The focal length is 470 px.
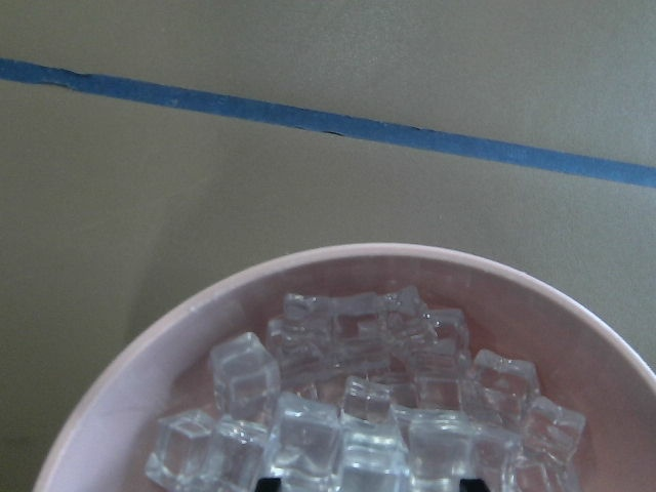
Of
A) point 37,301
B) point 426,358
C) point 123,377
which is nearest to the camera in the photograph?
point 123,377

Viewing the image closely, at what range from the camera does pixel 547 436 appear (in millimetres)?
179

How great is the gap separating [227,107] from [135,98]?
0.043 meters

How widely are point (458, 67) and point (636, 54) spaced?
9.2 centimetres

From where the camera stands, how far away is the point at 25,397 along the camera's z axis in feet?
0.729

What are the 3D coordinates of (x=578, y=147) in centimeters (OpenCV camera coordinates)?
(12.5, -4.9, 23.7)

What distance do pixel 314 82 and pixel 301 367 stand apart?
135 mm

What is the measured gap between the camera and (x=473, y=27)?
0.770 feet

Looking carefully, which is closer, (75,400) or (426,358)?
(426,358)

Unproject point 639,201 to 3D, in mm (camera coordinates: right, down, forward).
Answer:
(156, -22, 238)

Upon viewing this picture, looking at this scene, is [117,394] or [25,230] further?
[25,230]

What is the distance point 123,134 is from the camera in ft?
0.741

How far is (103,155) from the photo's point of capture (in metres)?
0.225

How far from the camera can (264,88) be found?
0.229m

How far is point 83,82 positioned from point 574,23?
0.243 m

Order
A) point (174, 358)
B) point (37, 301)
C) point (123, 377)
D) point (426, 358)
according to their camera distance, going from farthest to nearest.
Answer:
point (37, 301), point (426, 358), point (174, 358), point (123, 377)

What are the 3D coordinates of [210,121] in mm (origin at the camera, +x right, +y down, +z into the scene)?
(-57, -59, 228)

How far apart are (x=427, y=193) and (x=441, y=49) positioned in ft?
0.234

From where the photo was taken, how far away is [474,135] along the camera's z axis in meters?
0.234

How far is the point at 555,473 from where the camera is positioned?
18.0 centimetres

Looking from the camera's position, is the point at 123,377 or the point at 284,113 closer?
the point at 123,377

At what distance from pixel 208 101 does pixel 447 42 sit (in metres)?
0.121

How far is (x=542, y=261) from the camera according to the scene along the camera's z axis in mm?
235
